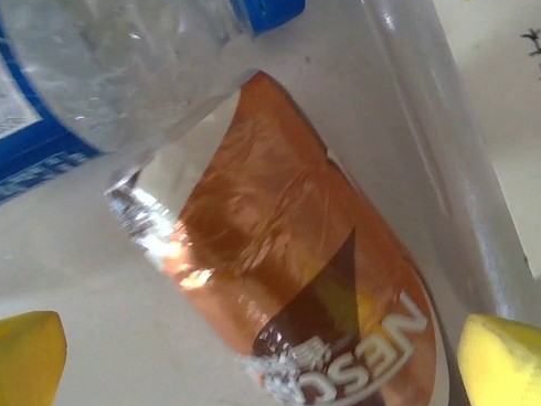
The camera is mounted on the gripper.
If the image were flipped only top to bottom, which side of the blue-capped bottle seen at (104,59) would the brown bottle seen at (292,290) be on, right or left?
right
Shove the blue-capped bottle seen at (104,59) toward the brown bottle seen at (292,290): does it go right or left in this picture?
right
